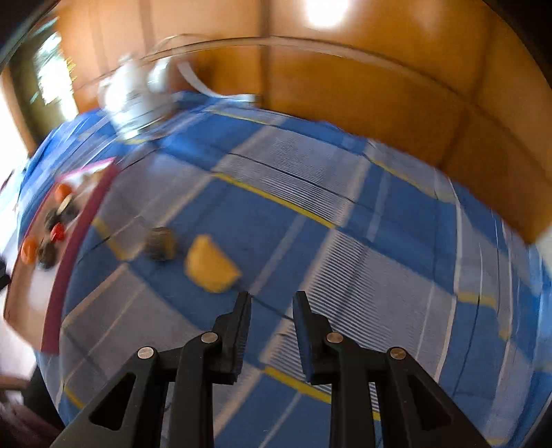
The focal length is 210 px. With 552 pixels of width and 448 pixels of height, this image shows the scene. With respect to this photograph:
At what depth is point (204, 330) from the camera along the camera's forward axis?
0.534 feet

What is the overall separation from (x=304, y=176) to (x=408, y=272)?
6.81 inches

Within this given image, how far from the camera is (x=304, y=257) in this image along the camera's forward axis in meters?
0.20

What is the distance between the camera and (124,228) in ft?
0.70

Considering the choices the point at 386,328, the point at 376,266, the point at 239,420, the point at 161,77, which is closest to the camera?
the point at 239,420

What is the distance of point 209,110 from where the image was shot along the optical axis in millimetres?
379

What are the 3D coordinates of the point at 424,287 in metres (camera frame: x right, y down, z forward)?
(0.166, 0.051, 0.183)

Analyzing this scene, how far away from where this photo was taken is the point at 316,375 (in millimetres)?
64

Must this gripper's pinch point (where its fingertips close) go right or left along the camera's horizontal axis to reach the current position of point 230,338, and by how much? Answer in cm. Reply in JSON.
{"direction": "left", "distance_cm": 1.8}

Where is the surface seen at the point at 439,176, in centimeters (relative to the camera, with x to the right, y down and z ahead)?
(29.7, -11.3, 27.6)

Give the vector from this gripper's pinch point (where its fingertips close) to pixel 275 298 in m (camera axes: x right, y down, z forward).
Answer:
(0.002, 0.014, 0.053)

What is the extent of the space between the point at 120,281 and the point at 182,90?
1.760ft

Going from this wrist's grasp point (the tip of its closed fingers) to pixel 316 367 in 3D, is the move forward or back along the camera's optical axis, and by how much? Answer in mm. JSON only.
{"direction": "back", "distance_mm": 63}

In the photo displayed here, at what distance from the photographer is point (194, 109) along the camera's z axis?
0.40m

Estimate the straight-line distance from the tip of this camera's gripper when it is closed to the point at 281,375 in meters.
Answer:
0.07

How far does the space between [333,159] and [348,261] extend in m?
0.16

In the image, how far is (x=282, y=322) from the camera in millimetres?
170

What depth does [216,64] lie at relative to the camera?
1.139ft

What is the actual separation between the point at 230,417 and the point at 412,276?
222 mm

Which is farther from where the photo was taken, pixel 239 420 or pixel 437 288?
pixel 437 288

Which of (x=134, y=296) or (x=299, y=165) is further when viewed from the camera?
(x=299, y=165)

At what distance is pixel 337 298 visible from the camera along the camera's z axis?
0.18 m

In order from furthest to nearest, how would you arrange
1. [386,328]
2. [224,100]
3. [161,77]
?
[224,100]
[161,77]
[386,328]

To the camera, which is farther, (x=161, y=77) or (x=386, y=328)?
(x=161, y=77)

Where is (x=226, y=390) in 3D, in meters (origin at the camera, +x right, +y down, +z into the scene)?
(-0.036, 0.119, 0.135)

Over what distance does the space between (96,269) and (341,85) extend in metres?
0.46

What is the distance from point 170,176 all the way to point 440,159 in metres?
0.47
